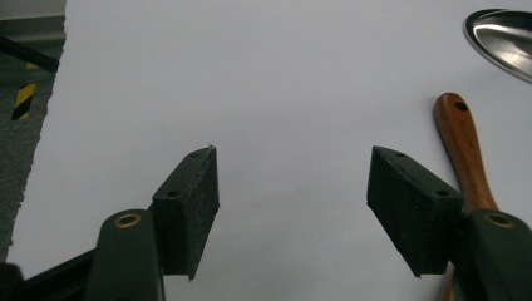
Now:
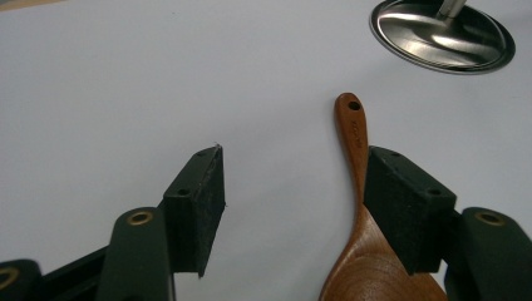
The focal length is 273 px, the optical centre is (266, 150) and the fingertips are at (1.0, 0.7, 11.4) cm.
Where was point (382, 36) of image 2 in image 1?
[479, 45]
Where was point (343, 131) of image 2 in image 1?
[450, 130]
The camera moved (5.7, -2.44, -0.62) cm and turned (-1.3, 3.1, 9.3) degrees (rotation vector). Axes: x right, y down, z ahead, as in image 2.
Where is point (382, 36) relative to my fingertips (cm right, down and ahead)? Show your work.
In image 1: (479, 45)
Lens distortion: small
With the camera's turn undone = (479, 45) rotated by (1.3, -3.1, -9.3) degrees = (439, 11)
Parallax in x = 439 − 382 = 57 px
Pixels from centre = 439 − 266 = 173 px
Depth = (focal length × move right − pixels from centre × move ahead) ÷ parallax = (273 × 5.7 − 173 × (-0.62)) ÷ 57 = (1556.1 − (-107.26)) ÷ 57 = 1663.36 ÷ 57 = 29.2 cm
Right of the camera = (x − centre x) × depth ÷ focal length = (382 − 266) × 29.2 ÷ 273 = 12.4 cm
Down from the camera = (y − centre y) × depth ÷ focal length = (36 − 150) × 29.2 ÷ 273 = -12.2 cm
From the fingertips = (right, down, depth) − fingertips = (12.4, -12.2, 29.2) − (1.0, 0.7, 11.4) = (11.4, -12.9, 17.8) cm
Is that point where the fingertips would close? no
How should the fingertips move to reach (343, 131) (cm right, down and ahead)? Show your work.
In image 1: (450, 130)
Lens distortion: small
With the camera's turn undone = (450, 130) rotated by (1.3, -3.1, -9.3) degrees = (424, 97)
Parallax in x = 424 − 343 = 81 px
Pixels from centre = 424 − 266 = 158 px
Depth = (focal length × move right − pixels from centre × move ahead) ÷ parallax = (273 × 5.7 − 158 × (-0.62)) ÷ 81 = (1556.1 − (-97.96)) ÷ 81 = 1654.06 ÷ 81 = 20.4 cm
Right of the camera = (x − centre x) × depth ÷ focal length = (343 − 266) × 20.4 ÷ 273 = 5.8 cm
Down from the camera = (y − centre y) × depth ÷ focal length = (131 − 150) × 20.4 ÷ 273 = -1.4 cm
From the fingertips = (right, down, depth) − fingertips = (5.8, -1.4, 20.4) − (1.0, 0.7, 11.4) = (4.8, -2.1, 9.0) cm
Is that point where the fingertips would close? no
